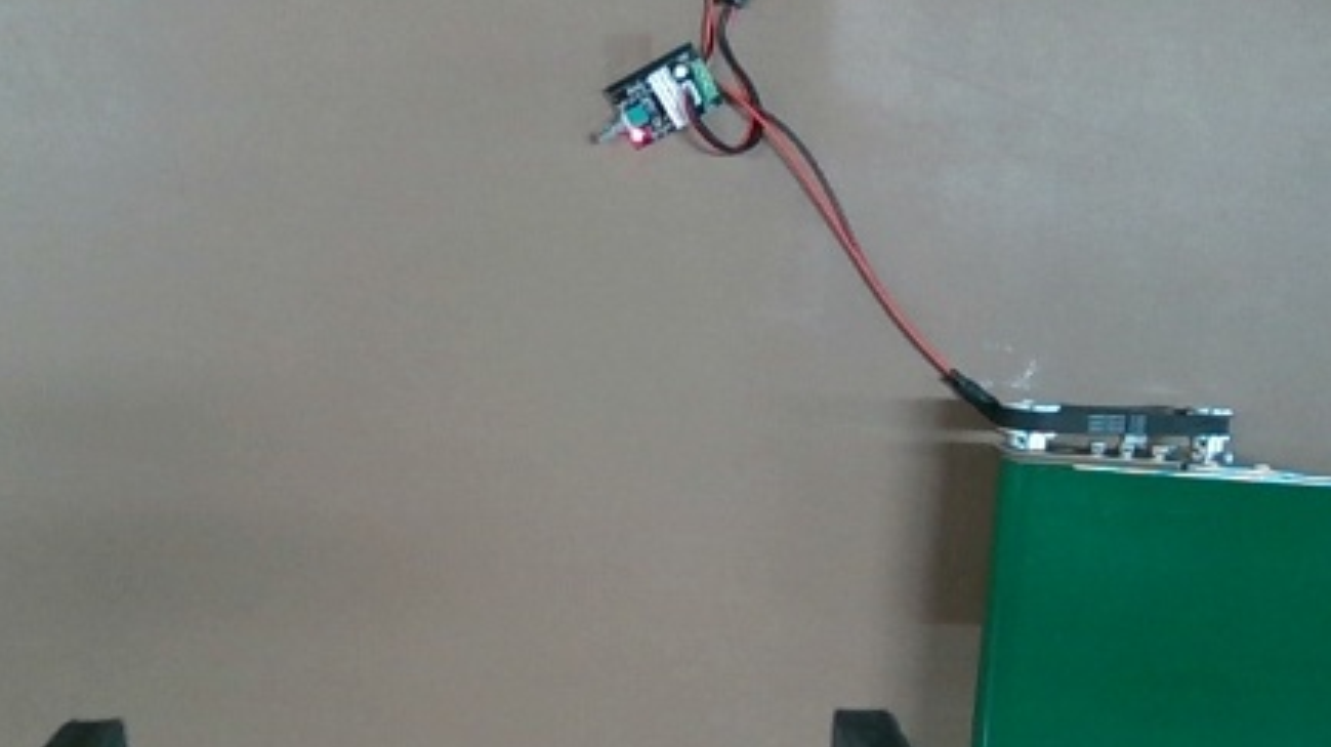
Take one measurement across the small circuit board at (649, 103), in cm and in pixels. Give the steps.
Physical size ≈ 6.1 cm
Endpoints: (599, 129), (709, 74)
Apparent size = √((709 − 599)² + (129 − 74)²) = 123 px
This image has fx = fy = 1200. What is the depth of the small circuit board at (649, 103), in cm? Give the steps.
Depth = focal length × physical size / apparent size = 1200 × 6.1 / 123 = 59.5 cm
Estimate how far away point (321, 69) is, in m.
0.605
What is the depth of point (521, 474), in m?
0.618
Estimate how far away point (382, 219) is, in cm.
61.0
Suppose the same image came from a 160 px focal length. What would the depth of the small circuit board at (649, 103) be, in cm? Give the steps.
Depth = focal length × physical size / apparent size = 160 × 6.1 / 123 = 7.9 cm
